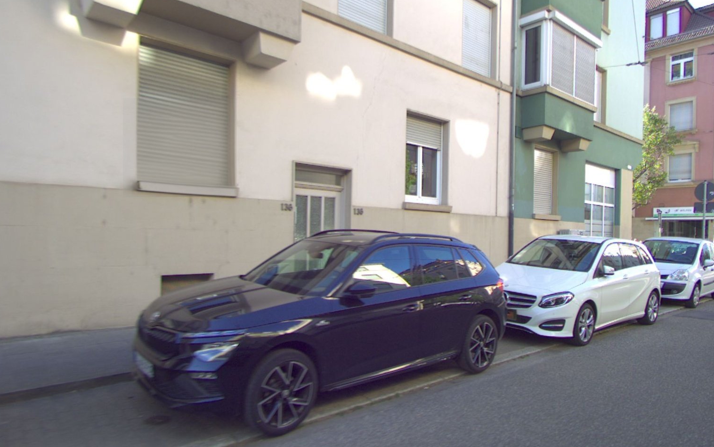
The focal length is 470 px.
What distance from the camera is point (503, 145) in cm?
1252

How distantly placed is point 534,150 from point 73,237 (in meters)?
11.7

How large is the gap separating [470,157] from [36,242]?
9.10 m

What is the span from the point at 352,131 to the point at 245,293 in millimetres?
5714

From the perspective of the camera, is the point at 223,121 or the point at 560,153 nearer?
the point at 223,121

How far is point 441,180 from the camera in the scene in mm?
11156

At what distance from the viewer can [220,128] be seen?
7.75 metres

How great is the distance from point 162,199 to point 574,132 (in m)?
11.9

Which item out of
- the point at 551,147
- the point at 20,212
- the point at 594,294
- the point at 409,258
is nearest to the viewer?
the point at 409,258

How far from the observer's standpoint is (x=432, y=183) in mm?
11444

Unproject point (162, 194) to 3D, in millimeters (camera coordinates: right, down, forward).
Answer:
(-2819, -402, 6810)

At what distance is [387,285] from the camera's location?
200 inches

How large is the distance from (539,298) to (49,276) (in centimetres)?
652

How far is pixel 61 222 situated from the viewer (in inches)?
236

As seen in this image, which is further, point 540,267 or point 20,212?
point 540,267

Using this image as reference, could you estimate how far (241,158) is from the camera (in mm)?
7658

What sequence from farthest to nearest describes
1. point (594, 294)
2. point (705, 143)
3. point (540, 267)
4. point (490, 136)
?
point (705, 143) > point (490, 136) > point (540, 267) > point (594, 294)

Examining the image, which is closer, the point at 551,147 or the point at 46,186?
the point at 46,186

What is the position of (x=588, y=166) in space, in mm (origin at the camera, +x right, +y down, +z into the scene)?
(8056, -1918, 16237)

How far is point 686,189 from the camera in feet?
101

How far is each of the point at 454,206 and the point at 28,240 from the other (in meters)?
8.40

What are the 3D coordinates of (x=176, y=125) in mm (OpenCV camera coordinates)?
(-4488, -2347, 11772)

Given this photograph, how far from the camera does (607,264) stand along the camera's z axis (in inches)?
283
